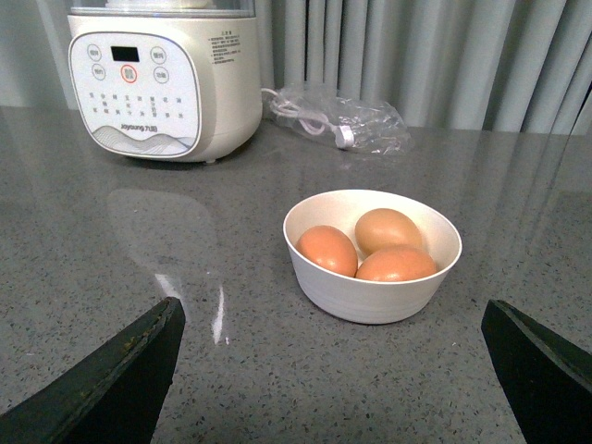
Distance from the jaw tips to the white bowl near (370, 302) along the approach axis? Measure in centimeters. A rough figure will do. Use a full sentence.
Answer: In the pointing direction, the distance still to close between the jaws and the white bowl near (370, 302) is 9 centimeters.
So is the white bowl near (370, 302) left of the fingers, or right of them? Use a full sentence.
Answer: Measured against the claw, the white bowl near (370, 302) lies right.
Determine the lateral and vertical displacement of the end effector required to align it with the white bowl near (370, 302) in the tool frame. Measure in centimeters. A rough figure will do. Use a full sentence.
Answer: To center the white bowl near (370, 302) on the tool axis, the gripper moves 3 centimeters right and 8 centimeters down.
